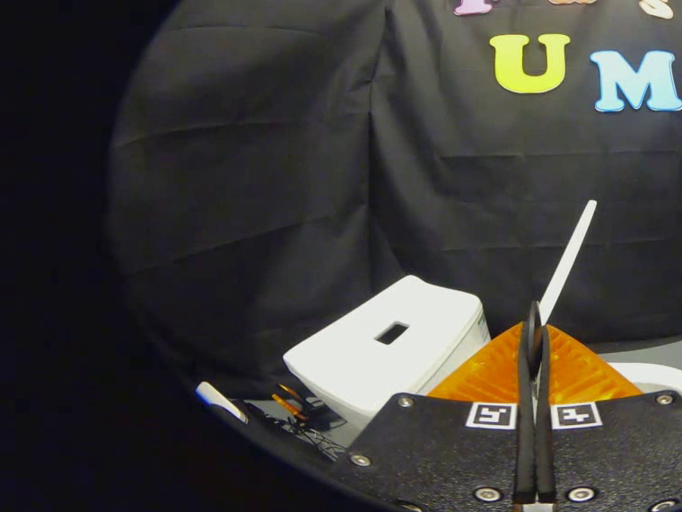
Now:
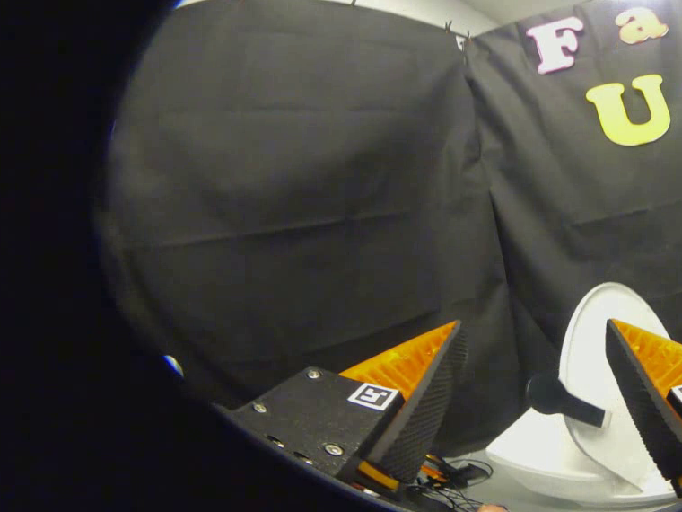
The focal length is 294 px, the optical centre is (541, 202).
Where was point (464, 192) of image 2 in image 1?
[345, 115]
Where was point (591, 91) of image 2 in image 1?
[497, 37]
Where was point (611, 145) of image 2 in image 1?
[498, 89]
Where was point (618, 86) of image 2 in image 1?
[524, 38]
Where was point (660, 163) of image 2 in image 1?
[542, 115]
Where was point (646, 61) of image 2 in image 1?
[562, 21]
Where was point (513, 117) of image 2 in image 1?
[414, 50]
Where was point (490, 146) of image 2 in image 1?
[384, 72]
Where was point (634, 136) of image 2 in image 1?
[524, 84]
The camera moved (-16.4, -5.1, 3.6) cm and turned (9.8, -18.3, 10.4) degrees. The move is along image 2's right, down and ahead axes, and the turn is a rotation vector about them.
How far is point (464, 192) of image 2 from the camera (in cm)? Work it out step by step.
Same point in image 1: (345, 115)
Lens distortion: too large to triangulate
Estimated depth ≈ 107.8 cm
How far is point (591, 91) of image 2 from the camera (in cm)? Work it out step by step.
Same point in image 1: (497, 37)
Lens distortion: too large to triangulate
Estimated depth ≈ 117.9 cm
